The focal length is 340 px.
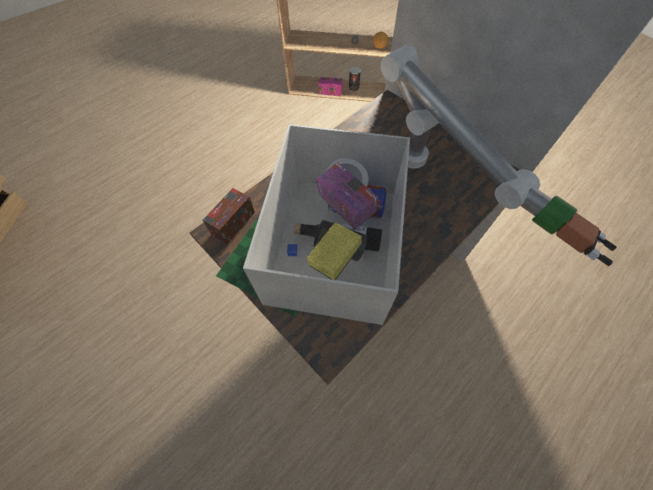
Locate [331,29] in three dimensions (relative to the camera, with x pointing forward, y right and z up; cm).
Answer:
(247.2, 3.0, 156.0)

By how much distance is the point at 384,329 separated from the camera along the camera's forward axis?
4.713 ft

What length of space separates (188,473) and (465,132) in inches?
55.02

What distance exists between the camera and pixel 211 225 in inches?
34.83

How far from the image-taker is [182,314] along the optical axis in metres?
1.48

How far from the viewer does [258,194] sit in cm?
102.6

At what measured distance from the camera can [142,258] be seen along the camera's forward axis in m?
1.61

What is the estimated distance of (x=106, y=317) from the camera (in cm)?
147.3

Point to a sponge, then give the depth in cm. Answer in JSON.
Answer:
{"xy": [334, 251], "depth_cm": 72.7}

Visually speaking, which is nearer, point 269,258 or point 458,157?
point 269,258

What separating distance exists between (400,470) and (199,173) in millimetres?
1634

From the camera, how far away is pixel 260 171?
184.9cm

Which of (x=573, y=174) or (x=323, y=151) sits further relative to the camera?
(x=573, y=174)

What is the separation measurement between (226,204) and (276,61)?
5.874ft

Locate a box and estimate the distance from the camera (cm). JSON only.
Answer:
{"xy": [229, 215], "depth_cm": 89.8}

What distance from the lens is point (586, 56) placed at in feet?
2.49

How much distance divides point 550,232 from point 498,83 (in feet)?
1.45

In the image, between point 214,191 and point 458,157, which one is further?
point 214,191

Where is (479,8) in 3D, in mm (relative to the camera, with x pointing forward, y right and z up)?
(852, 378, 586)
